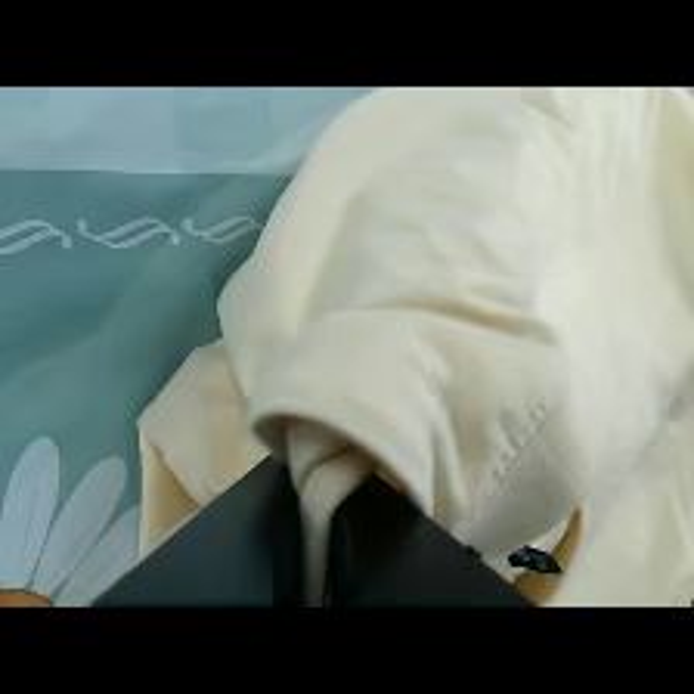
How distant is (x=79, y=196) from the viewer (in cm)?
22.0

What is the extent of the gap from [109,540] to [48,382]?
0.164 feet

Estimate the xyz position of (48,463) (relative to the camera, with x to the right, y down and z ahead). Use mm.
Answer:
(-78, 29, 210)

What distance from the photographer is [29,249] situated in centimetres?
21.0

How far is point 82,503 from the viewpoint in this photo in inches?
8.47

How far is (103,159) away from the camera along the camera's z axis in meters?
0.225

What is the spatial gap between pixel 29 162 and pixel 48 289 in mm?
36

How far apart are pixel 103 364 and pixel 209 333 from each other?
0.037 metres

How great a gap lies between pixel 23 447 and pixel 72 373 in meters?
0.025

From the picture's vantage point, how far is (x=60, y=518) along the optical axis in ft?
0.692

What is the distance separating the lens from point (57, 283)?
21.5cm

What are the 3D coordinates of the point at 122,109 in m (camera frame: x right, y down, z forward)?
(-0.062, -0.077, 0.229)

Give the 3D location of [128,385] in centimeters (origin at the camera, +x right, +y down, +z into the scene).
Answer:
(-5.9, 0.8, 22.6)

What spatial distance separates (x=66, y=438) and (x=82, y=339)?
0.029 metres

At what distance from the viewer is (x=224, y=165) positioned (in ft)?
0.822

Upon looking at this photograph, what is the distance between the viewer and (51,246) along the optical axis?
214mm

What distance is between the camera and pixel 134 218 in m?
0.230

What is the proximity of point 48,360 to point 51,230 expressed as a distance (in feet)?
0.123
